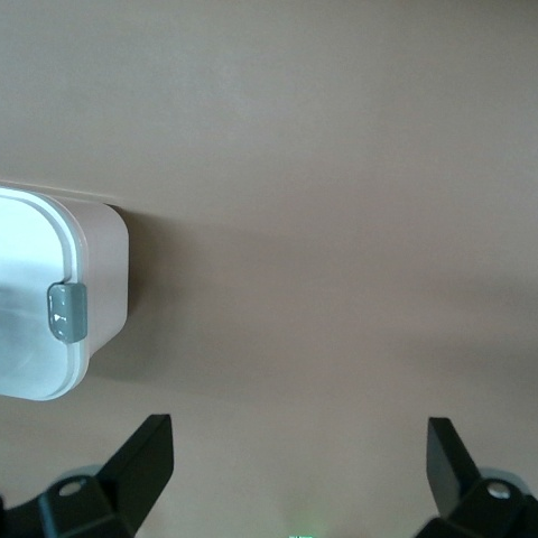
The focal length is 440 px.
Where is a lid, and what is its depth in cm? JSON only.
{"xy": [28, 241], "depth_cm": 44.7}
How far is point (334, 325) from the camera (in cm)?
60.1
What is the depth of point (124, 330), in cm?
63.0
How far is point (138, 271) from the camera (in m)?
0.607
